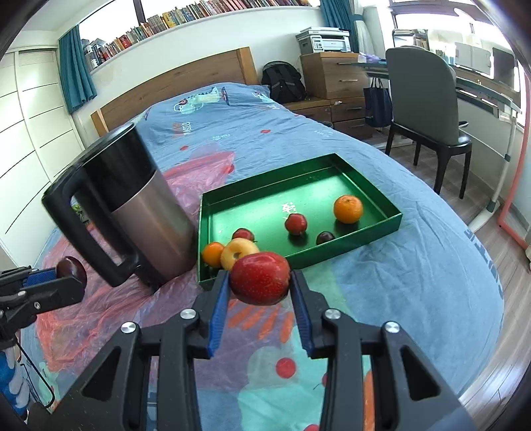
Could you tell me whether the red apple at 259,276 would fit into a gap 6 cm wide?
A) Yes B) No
A)

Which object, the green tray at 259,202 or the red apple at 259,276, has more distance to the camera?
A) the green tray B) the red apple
A)

